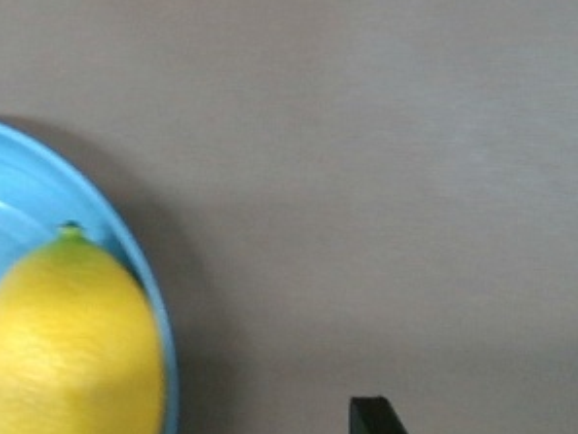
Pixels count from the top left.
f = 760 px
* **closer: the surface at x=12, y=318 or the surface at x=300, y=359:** The surface at x=12, y=318.
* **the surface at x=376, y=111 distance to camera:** 27 centimeters.
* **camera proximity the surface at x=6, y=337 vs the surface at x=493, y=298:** The surface at x=6, y=337.
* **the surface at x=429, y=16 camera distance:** 27 centimeters.
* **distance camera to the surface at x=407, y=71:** 27 centimeters.
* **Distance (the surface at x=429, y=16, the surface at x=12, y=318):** 17 centimeters.
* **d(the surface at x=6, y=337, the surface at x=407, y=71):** 16 centimeters.
